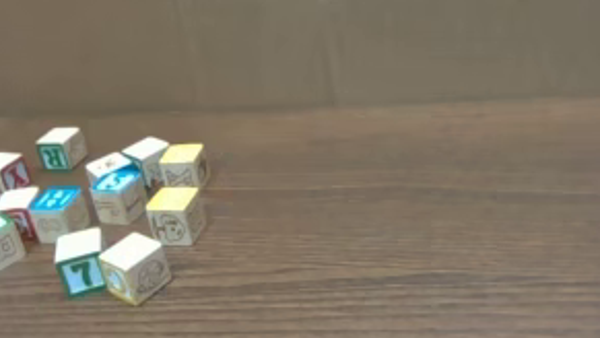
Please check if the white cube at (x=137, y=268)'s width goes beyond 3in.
no

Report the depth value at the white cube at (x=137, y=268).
41.1cm

